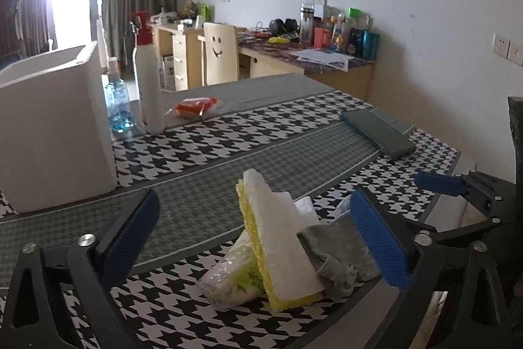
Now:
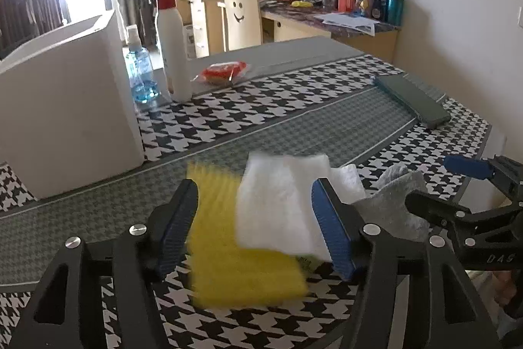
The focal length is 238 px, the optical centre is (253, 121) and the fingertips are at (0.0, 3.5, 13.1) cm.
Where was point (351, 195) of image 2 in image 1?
[307, 224]
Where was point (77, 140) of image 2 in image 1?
[57, 162]
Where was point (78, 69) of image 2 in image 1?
[61, 98]
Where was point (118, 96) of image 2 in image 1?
[95, 125]
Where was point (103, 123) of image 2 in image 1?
[81, 149]
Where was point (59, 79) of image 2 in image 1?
[43, 105]
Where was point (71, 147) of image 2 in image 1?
[50, 167]
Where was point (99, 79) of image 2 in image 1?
[79, 109]
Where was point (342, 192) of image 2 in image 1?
[296, 222]
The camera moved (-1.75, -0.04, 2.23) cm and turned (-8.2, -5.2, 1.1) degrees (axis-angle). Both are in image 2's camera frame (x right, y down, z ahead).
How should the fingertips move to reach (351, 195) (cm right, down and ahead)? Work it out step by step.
Same point in image 1: (307, 224)
Lens distortion: too large to triangulate
Depth ≈ 20.6 cm
Right of the camera ≈ 9.4 cm
Down from the camera ≈ 7.1 cm
From the fingertips = (right, down, depth) − fingertips = (9.4, 7.1, 20.6) − (0.0, 3.5, 13.1) = (9.4, 3.6, 7.5) cm
Between the fingers? no
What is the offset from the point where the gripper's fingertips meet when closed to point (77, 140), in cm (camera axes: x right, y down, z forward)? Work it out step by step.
Same point in image 1: (57, 162)
Lens distortion: too large to triangulate
Depth ≈ 19.1 cm
Right of the camera ≈ -17.8 cm
Down from the camera ≈ 1.9 cm
From the fingertips = (right, down, depth) − fingertips = (-17.8, 1.9, 19.1) − (0.0, 3.5, 13.1) = (-17.8, -1.6, 6.0) cm
Between the fingers? no
